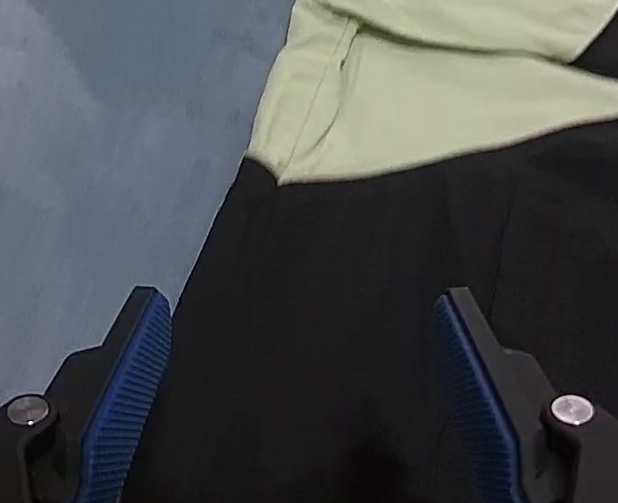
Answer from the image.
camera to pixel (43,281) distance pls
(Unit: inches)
8.5 in.
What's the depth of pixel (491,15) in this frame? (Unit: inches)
12.9 in.
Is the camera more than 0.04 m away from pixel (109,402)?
Yes.
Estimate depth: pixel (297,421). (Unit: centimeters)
19.2 cm.
